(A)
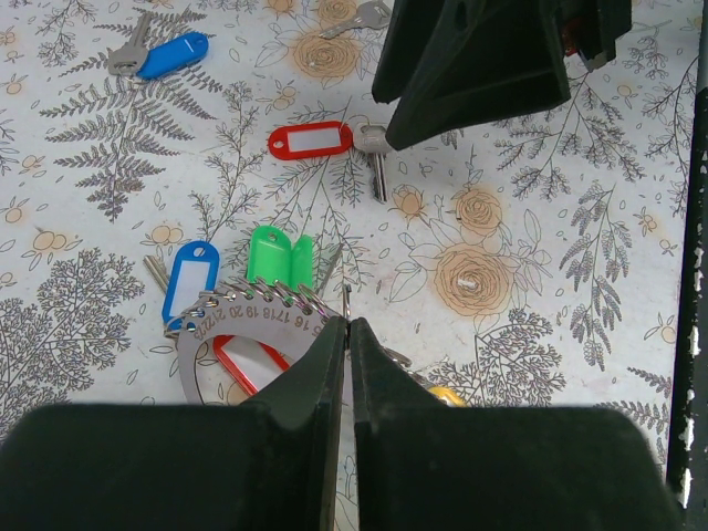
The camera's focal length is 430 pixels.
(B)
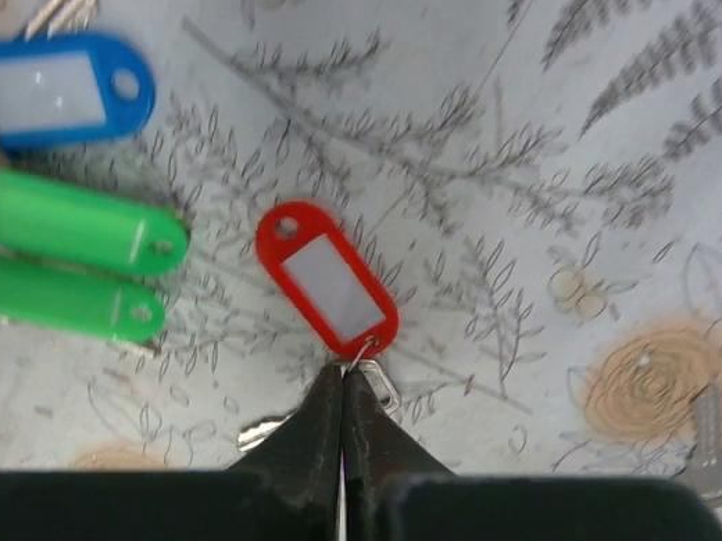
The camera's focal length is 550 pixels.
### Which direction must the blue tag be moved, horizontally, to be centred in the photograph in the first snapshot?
right

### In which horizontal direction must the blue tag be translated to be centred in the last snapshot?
right

